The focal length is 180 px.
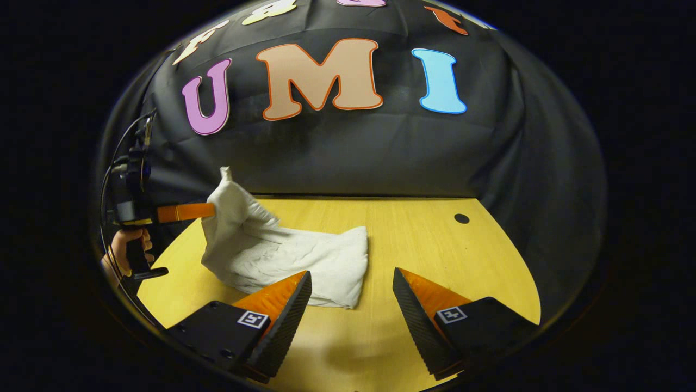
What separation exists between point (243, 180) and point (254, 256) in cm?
43.8

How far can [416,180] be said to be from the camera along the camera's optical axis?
0.589 meters

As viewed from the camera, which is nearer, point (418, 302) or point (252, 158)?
point (418, 302)

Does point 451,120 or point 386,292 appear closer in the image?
point 386,292

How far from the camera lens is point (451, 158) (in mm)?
520

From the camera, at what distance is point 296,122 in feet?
1.596

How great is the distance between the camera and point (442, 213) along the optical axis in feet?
1.767

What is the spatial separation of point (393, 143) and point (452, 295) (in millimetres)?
522

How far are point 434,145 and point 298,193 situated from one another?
22.43 inches

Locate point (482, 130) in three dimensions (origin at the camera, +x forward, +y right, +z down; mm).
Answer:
(440, 485, -288)

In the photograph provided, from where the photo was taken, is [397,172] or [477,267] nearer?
[477,267]

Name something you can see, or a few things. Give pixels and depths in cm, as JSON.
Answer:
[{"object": "yellow wooden table", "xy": [435, 245], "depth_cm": 41.2}, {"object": "off-white cloth trousers", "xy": [283, 256], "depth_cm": 37.1}]

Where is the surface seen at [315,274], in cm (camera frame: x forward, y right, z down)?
(31.8, -6.7, 16.9)

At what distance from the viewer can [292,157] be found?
1.876 feet

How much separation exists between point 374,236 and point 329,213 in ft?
0.634

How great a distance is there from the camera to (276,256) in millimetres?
373

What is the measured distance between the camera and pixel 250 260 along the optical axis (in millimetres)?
346

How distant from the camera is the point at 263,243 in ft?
1.347
